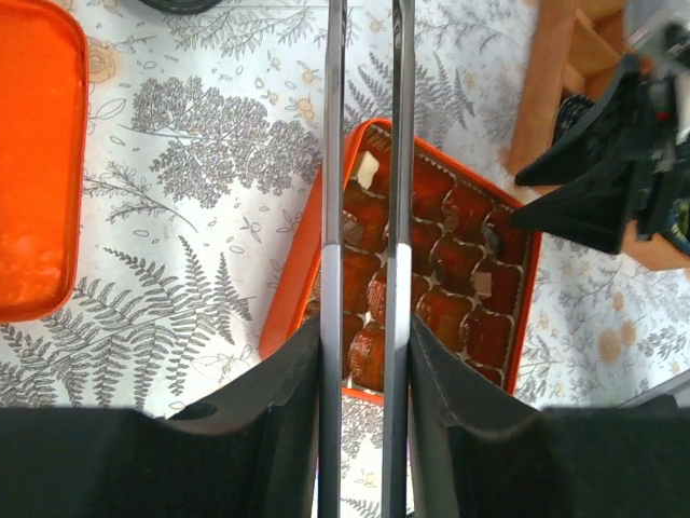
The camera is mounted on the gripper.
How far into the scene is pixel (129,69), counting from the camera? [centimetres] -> Approximately 31 centimetres.
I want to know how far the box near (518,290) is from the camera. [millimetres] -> It's roughly 370 millimetres from the lens.
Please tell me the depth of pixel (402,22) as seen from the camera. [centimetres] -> The camera is 13 centimetres from pixel (402,22).
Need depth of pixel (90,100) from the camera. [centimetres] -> 30 centimetres, roughly.
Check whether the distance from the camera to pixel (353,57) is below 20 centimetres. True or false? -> false
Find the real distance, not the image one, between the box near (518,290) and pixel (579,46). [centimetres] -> The distance is about 31 centimetres.
